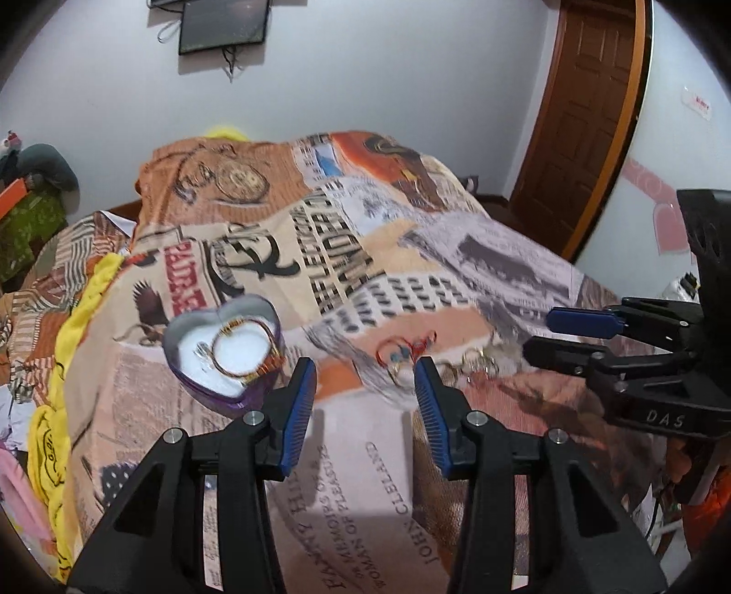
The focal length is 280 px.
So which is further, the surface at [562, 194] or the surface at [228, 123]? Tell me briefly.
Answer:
The surface at [562, 194] is the farther one.
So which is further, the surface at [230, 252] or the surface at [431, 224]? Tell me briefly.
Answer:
The surface at [431, 224] is the farther one.
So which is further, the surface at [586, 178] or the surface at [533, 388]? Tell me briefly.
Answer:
The surface at [586, 178] is the farther one.
